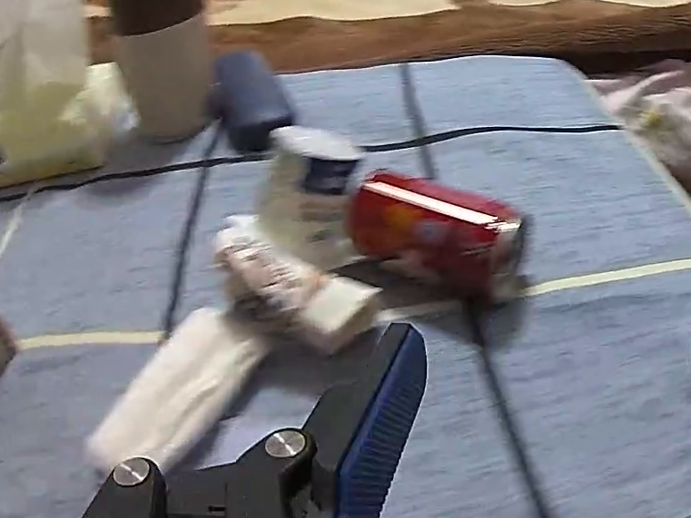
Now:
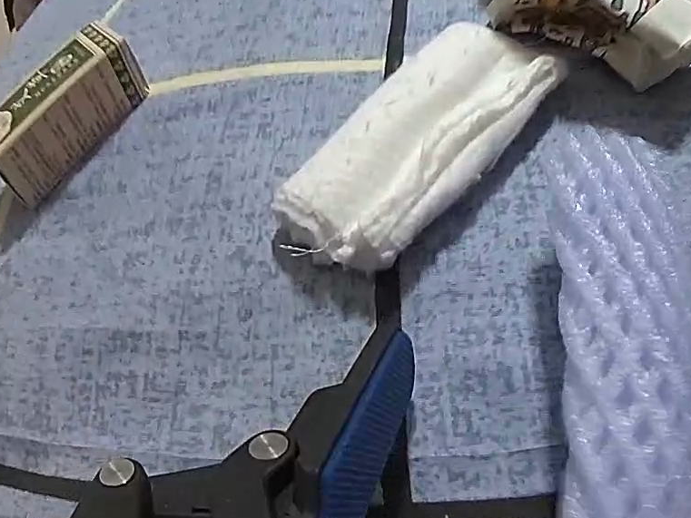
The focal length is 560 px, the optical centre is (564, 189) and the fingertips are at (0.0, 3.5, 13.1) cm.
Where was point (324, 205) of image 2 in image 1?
[110, 454]
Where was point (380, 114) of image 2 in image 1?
[141, 391]
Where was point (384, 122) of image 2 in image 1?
[141, 398]
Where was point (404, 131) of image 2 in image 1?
[153, 405]
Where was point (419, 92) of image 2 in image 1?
[164, 374]
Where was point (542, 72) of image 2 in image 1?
[243, 355]
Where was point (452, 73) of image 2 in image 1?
[185, 358]
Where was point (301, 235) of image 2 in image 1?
[102, 469]
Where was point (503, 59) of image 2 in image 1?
[224, 342]
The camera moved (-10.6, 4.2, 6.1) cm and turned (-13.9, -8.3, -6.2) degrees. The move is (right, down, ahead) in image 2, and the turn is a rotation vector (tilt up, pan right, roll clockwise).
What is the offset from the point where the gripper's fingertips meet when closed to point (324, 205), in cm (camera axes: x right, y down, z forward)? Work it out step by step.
Same point in image 1: (110, 454)
Lens distortion: too large to triangulate
Depth by eye ~ 13.7 cm
Right of the camera ~ -6.3 cm
Down from the camera ~ 0.4 cm
Offset = (right, down, depth) - fingertips = (-6.3, 0.4, 13.7) - (0.0, 3.5, 13.1) = (-6.3, -3.1, 0.6) cm
Would the fingertips close on that exact spot? no
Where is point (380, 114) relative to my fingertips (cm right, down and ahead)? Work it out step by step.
Same point in image 1: (141, 391)
Lens distortion: too large to triangulate
Depth by eye ~ 15.8 cm
Right of the camera ~ -5.4 cm
Down from the camera ~ -2.2 cm
Offset = (right, down, depth) - fingertips = (-5.4, -2.2, 15.8) - (0.0, 3.5, 13.1) = (-5.4, -5.7, 2.7) cm
Would the fingertips close on that exact spot? no
